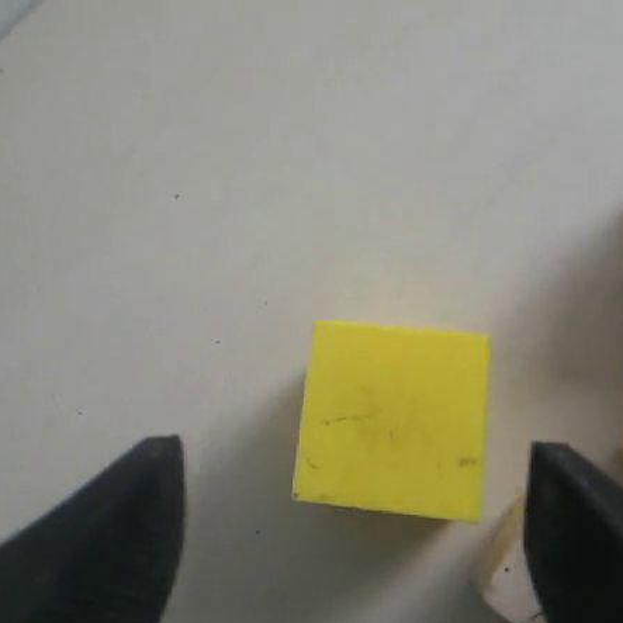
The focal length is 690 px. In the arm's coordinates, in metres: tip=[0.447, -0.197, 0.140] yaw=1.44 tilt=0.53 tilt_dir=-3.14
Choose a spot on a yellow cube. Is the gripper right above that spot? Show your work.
Yellow cube: pixel (393, 418)
Going straight down, the gripper lands at: (383, 458)
Error right in the image ~ 0.003 m
Error up in the image ~ 0.013 m
Image right, in the arm's axes = (cos(yaw), sin(yaw)) = (cos(1.44), sin(1.44)) = (0.130, 0.991)
Image up, in the arm's axes = (-sin(yaw), cos(yaw)) = (-0.991, 0.130)
Move = error right * image right + error up * image up = 0.003 * (0.130, 0.991) + 0.013 * (-0.991, 0.130) = (-0.012, 0.005) m
Target = tip + move = (0.447, -0.197) + (-0.012, 0.005) = (0.435, -0.192) m
Distance to move = sqrt((-0.012)**2 + 0.005**2) = 0.013 m
Lined up (within 0.02 m)? 0.013 < 0.02, so yes
